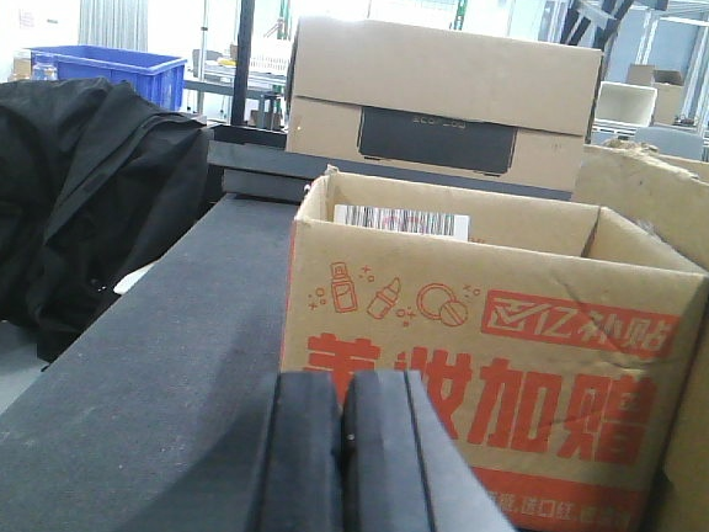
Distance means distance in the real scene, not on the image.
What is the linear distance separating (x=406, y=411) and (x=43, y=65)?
1.40m

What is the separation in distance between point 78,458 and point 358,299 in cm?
18.0

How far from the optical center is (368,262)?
30.0 cm

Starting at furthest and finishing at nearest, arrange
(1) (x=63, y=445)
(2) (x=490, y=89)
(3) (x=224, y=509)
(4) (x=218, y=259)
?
(2) (x=490, y=89) → (4) (x=218, y=259) → (1) (x=63, y=445) → (3) (x=224, y=509)

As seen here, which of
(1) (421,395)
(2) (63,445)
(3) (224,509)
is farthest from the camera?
(2) (63,445)

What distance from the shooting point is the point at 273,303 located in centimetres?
57.1

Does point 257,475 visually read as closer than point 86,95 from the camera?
Yes

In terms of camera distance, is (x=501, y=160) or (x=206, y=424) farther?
(x=501, y=160)

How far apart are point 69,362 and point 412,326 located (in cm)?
26.5

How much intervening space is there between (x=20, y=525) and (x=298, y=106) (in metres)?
0.70

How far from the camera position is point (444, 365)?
316mm

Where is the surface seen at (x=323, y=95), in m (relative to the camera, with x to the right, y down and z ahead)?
(-0.046, -0.249, 0.873)

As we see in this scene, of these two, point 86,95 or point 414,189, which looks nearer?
point 414,189

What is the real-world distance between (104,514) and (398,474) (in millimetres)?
279

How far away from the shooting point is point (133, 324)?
0.50 m

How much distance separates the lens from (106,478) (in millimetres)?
322

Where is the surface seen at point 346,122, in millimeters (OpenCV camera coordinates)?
(-12, -212, 888)

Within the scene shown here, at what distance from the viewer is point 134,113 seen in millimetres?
1018

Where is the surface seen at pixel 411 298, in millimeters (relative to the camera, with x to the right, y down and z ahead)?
(28, 16, 304)

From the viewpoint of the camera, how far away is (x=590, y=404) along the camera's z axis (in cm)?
31.6

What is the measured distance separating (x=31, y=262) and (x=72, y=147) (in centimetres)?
21.0

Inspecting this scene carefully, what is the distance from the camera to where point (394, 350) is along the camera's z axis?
0.31 meters

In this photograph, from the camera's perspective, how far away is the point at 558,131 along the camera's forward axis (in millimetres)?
896
